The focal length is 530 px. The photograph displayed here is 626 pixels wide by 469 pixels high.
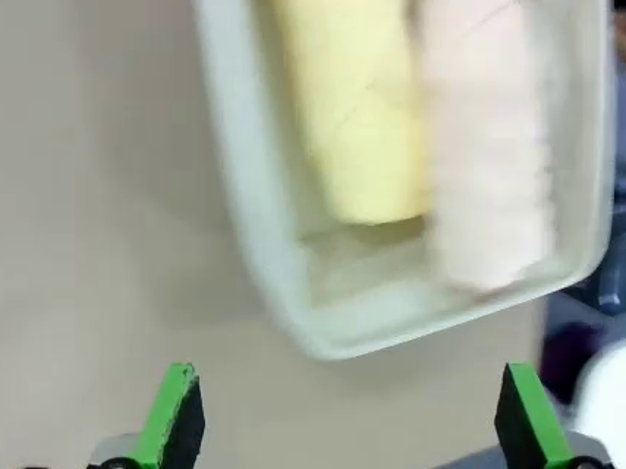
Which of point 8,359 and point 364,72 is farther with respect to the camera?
point 8,359

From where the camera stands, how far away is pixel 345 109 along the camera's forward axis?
0.306 metres

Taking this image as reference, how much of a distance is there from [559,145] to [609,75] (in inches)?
2.53

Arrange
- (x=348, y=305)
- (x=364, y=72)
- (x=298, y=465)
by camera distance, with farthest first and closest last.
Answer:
(x=298, y=465) → (x=348, y=305) → (x=364, y=72)

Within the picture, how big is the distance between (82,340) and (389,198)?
0.256 m

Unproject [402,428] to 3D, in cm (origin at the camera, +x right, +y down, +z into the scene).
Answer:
(8.8, 19.6, 50.3)

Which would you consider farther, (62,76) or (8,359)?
(8,359)

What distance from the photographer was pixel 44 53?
11.82 inches

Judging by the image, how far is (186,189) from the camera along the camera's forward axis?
0.362 m

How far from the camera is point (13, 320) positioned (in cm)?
36.0

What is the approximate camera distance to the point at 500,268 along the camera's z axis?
1.032 feet

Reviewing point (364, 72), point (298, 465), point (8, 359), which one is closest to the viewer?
point (364, 72)

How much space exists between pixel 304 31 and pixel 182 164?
126mm

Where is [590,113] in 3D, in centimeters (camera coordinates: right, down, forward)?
(17.9, -8.1, 30.7)

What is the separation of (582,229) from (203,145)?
10.53 inches

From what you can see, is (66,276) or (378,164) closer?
(378,164)

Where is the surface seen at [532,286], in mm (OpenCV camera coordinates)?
(146, 34, 330)

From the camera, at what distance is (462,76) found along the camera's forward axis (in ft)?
0.986

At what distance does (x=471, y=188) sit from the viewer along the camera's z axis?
1.032 ft

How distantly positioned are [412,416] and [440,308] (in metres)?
0.227

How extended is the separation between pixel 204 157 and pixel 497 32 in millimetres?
207

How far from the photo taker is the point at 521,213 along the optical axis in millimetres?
309

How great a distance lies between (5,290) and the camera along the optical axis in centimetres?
35.0
